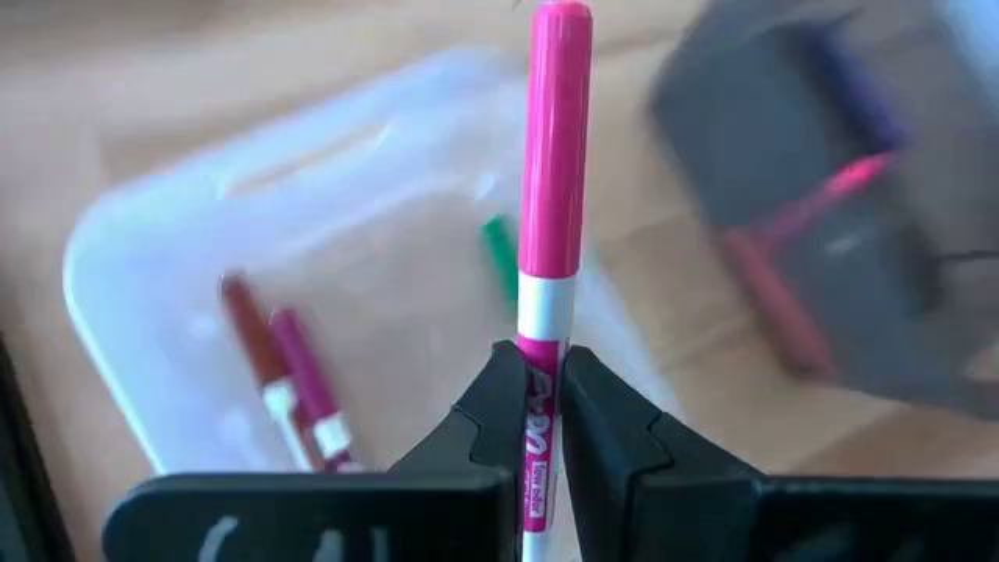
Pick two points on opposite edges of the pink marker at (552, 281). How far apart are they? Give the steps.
Physical size ≈ 1.0 cm
Endpoints: (518, 279), (573, 283)
Size in the image = sqrt((573 - 518)^2 + (283 - 279)^2) = 55 px
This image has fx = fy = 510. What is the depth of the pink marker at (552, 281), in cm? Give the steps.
Depth = focal length * physical size / size in the image = 510 * 1.0 / 55 = 9.3 cm
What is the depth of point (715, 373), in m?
0.25
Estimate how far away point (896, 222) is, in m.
0.28
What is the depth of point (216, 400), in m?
0.20
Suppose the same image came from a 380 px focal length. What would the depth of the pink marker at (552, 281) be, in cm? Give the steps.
Depth = focal length * physical size / size in the image = 380 * 1.0 / 55 = 6.9 cm
